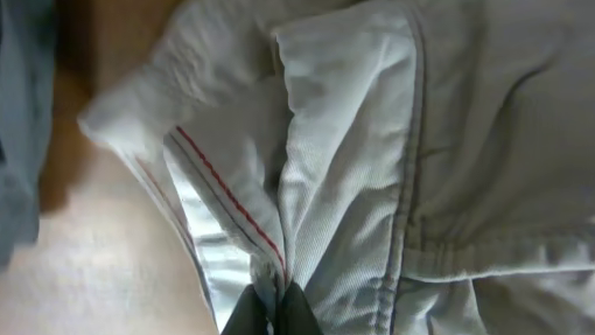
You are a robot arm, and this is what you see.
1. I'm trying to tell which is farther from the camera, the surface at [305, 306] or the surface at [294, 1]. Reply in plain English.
Probably the surface at [294, 1].
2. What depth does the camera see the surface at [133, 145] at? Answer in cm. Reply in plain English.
20.6 centimetres, roughly.
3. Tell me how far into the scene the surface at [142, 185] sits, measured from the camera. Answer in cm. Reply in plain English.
About 22.9 centimetres.
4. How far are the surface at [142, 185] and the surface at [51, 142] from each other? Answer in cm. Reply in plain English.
Close to 5.9 centimetres.
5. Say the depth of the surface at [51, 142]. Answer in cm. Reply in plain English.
Depth: 21.9 centimetres.
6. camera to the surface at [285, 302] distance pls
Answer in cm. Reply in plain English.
Estimated at 8.1 centimetres.
